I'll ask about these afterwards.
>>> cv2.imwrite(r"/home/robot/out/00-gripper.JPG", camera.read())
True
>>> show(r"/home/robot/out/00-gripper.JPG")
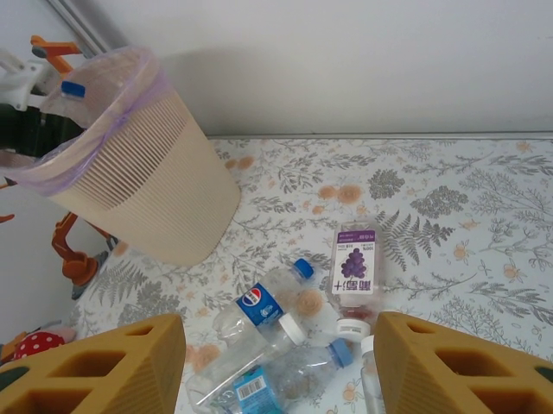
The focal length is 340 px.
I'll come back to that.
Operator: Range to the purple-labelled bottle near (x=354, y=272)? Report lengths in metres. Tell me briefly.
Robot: About 0.437 m from the camera.
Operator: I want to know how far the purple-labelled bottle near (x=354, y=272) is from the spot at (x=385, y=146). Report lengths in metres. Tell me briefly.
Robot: Around 0.266 m.
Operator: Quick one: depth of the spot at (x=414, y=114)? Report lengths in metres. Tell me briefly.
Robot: 0.602 m from the camera.
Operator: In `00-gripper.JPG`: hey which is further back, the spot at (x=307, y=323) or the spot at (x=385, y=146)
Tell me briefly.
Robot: The farther one is the spot at (x=385, y=146).
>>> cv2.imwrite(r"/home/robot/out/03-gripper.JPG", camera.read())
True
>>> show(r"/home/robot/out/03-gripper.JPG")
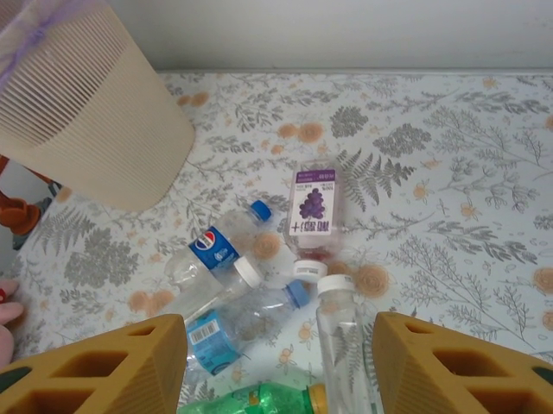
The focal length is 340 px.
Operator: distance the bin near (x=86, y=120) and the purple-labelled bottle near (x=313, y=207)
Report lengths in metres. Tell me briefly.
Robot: Just about 0.303 m.
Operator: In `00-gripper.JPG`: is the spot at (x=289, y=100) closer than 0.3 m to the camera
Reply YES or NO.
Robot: NO
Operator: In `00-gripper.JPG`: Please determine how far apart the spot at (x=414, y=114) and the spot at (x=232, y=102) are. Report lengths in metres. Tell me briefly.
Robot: Around 0.400 m, point to point.
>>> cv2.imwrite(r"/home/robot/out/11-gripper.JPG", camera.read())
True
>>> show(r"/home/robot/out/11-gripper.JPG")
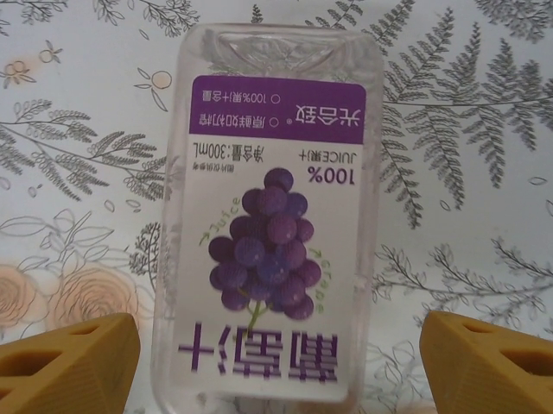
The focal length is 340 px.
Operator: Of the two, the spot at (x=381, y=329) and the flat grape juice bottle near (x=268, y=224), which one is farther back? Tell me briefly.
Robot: Probably the spot at (x=381, y=329).
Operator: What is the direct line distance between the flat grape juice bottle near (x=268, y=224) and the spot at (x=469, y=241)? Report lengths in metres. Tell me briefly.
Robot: Straight line: 0.090 m.
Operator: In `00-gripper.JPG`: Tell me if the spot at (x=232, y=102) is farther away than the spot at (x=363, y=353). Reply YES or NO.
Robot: YES
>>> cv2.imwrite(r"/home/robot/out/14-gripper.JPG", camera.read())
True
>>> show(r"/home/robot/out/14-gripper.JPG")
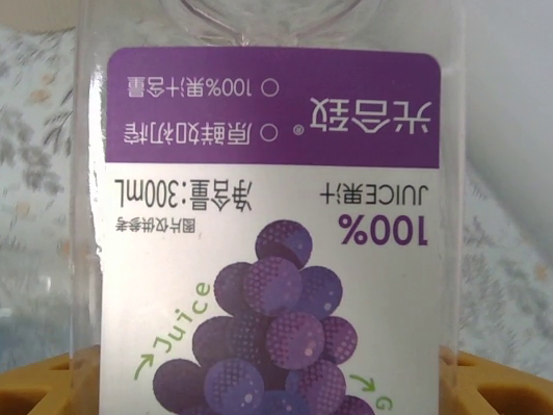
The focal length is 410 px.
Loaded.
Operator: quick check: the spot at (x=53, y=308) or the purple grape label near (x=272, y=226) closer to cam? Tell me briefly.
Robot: That would be the purple grape label near (x=272, y=226).
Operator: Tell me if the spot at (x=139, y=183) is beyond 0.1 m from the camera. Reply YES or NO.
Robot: NO
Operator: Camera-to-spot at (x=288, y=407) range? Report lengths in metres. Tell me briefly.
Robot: Maybe 0.061 m.
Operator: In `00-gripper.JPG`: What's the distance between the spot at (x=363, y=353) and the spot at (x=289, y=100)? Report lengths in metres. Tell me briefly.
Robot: approx 0.507 m
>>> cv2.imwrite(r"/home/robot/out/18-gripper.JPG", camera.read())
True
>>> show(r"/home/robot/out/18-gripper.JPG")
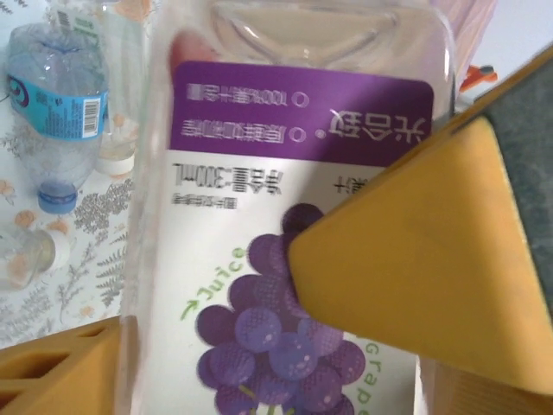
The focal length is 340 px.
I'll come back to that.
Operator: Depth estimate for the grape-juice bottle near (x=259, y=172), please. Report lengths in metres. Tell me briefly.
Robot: It's roughly 0.066 m from the lens.
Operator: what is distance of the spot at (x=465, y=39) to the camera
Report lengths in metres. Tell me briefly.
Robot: About 0.374 m.
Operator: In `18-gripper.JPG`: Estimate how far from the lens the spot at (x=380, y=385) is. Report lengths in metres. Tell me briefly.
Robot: Roughly 0.070 m from the viewpoint.
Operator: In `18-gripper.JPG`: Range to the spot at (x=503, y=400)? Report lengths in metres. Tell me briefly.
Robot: Roughly 0.061 m.
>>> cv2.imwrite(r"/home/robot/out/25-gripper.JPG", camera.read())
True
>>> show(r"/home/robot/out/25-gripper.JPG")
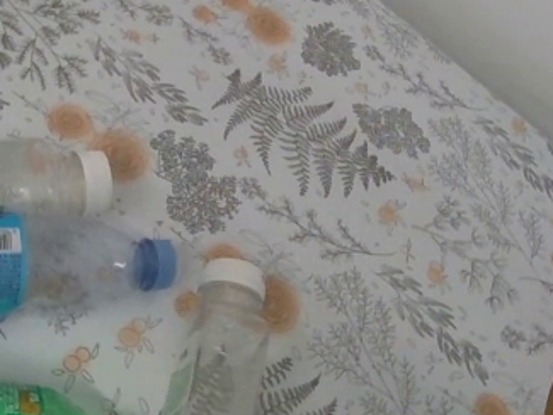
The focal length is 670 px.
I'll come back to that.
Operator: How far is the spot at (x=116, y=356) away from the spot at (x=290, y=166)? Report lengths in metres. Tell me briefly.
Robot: Around 0.196 m.
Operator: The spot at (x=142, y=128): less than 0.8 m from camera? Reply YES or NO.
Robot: YES
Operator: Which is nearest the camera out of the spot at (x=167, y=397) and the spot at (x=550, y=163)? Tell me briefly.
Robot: Should be the spot at (x=167, y=397).
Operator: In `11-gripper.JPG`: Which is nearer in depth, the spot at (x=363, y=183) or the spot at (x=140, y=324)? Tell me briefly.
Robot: The spot at (x=363, y=183) is the nearer one.
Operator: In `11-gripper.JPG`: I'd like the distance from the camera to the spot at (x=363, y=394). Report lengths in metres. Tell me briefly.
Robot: The spot at (x=363, y=394) sits about 0.138 m away.
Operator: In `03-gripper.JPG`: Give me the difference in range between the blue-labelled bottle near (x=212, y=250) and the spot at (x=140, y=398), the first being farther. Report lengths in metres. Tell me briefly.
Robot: 0.359 m farther.
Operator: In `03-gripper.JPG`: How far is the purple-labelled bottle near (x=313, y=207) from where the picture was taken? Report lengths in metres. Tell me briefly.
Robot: Maybe 0.422 m.
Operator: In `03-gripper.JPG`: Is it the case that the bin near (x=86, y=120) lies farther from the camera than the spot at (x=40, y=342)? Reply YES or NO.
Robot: NO
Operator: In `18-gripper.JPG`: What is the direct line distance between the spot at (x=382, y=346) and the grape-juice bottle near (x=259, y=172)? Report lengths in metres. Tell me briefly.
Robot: It comes to 0.044 m.
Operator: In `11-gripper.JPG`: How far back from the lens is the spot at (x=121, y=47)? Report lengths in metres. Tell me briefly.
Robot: Around 0.145 m.
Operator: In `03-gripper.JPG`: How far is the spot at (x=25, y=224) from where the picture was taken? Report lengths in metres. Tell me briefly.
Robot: It's about 0.713 m away.
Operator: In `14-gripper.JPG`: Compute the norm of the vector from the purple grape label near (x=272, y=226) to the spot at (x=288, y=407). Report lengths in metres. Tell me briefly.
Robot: It's about 0.027 m.
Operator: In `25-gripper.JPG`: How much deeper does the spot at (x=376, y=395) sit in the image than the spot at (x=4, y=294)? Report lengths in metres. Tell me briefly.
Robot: Approximately 0.122 m.
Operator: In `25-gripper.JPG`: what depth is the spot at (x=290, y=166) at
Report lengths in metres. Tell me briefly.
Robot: The camera is 0.517 m from the spot at (x=290, y=166).
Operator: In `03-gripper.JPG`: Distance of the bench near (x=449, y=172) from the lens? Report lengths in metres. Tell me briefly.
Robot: The bench near (x=449, y=172) sits about 0.426 m away.
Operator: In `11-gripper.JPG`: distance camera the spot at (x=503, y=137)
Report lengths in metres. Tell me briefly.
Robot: 0.139 m, roughly.
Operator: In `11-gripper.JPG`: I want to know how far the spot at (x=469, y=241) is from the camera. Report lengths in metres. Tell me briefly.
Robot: Roughly 0.138 m.
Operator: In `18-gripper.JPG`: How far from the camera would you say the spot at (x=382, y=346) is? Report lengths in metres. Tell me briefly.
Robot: Its depth is about 0.070 m.
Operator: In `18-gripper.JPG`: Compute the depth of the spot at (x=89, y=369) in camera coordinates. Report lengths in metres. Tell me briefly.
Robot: The depth is 0.070 m.
